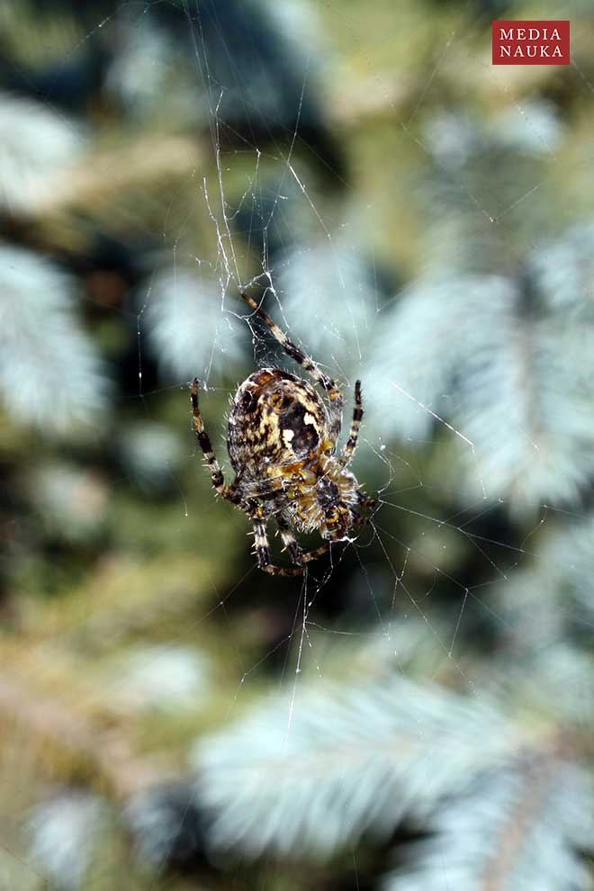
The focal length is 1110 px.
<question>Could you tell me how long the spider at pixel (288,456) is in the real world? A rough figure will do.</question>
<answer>1 inch</answer>
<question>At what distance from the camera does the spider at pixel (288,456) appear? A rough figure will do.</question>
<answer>4 inches</answer>
